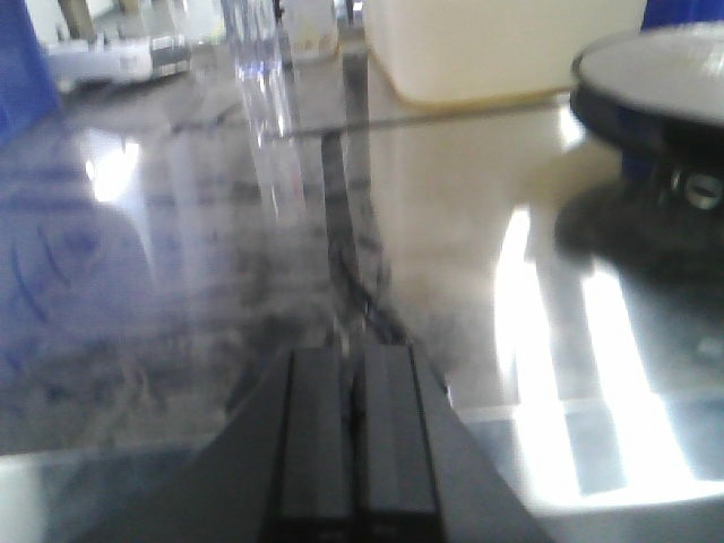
I need to know if the spot at (622, 63) is closer than 8 inches to the camera. (yes/no)
No
Please compute the straight-line distance between the spot at (433, 346) and the spot at (318, 414).
About 6.5 inches
What's the as-the-crow-flies distance from the spot at (622, 63) to the spot at (317, 433)?
About 14.0 inches
Which would the camera see as farther away: the spot at (317, 433) or the spot at (433, 346)?
The spot at (433, 346)
